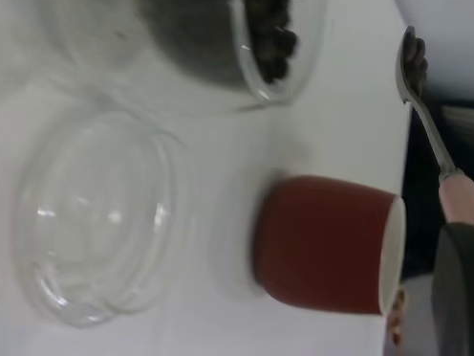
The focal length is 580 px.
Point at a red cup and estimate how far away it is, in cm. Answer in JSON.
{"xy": [329, 241], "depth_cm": 36.7}
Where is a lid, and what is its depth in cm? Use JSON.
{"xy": [101, 217], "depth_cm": 24.8}
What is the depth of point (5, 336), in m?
0.21
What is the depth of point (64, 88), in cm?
22.2
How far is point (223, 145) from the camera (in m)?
0.34
